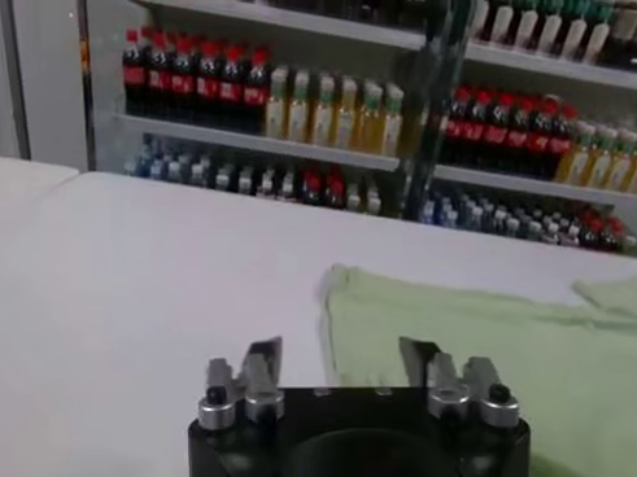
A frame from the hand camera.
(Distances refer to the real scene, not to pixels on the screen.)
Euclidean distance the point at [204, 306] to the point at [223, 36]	1.32 meters.
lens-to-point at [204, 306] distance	0.42 meters.
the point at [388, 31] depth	1.20 meters.
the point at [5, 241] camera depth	0.46 meters.
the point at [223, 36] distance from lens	1.47 meters.
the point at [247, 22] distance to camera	1.46 meters.
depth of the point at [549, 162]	1.39 meters.
